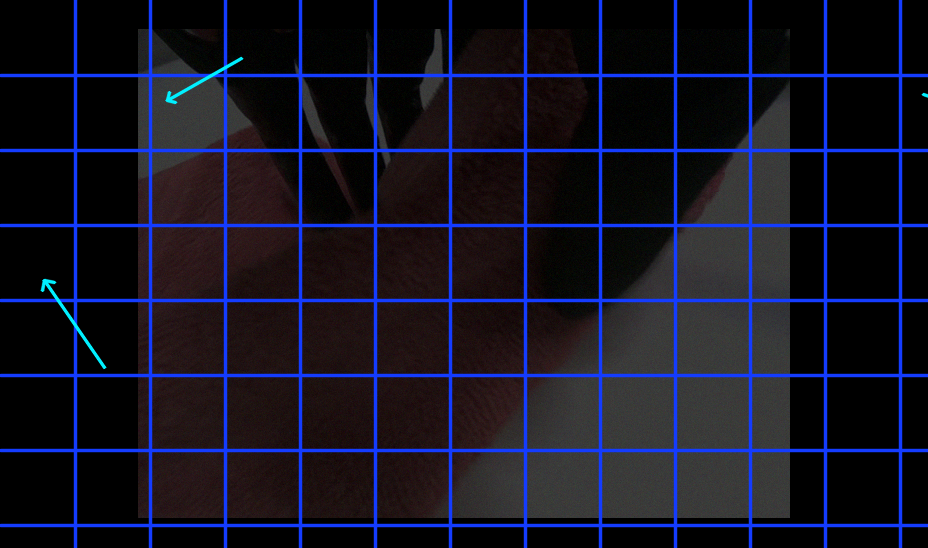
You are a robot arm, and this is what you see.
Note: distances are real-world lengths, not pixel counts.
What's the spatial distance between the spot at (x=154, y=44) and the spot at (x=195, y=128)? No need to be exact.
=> Estimated: 0.22 metres.
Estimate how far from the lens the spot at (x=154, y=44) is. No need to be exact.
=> About 0.55 metres from the camera.
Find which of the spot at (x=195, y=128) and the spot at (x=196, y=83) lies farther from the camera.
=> That's the spot at (x=196, y=83).
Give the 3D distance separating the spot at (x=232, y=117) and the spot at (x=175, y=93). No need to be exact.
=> Close to 0.11 metres.
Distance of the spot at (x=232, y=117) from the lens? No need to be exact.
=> About 0.47 metres.
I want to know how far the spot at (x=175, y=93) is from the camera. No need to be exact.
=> Roughly 0.51 metres.
